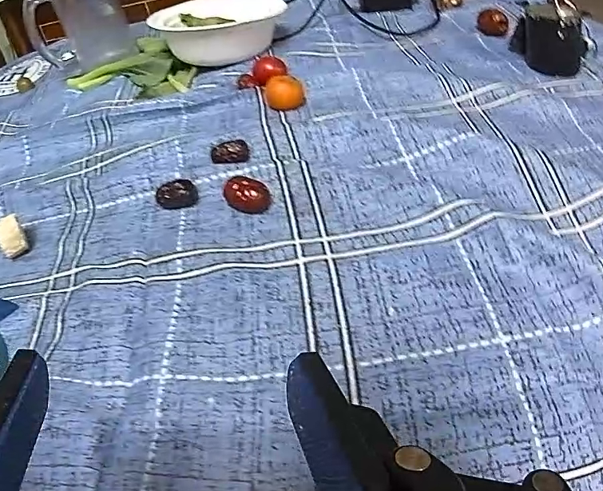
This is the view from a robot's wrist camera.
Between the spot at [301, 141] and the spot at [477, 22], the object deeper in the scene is the spot at [477, 22].
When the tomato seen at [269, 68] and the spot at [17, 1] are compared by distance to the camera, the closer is the tomato seen at [269, 68].
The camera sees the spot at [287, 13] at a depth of 60.2 cm.
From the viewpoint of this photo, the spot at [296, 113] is 39.3 cm away.
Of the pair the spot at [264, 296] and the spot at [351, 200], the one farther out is the spot at [351, 200].
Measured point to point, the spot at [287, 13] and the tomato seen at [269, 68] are 22.7 cm apart.
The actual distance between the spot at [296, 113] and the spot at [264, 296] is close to 19.5 cm.
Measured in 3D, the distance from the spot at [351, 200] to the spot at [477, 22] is 33.6 cm.
